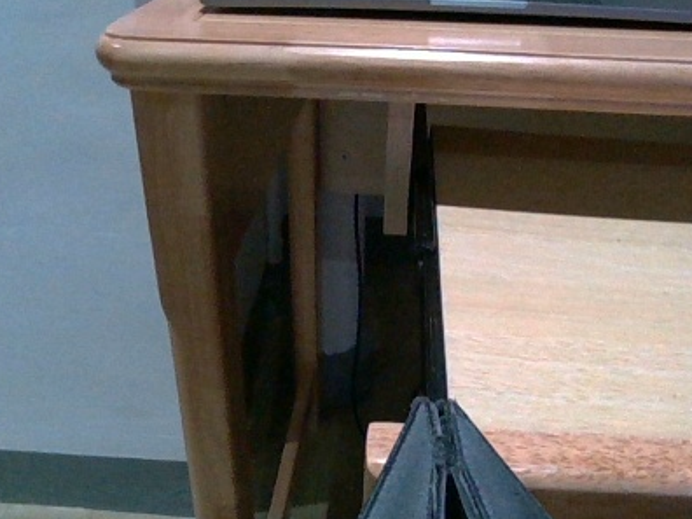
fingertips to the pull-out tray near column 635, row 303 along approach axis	0.173 metres
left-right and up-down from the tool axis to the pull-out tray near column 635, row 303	right: 0.104 metres / down: 0.087 metres
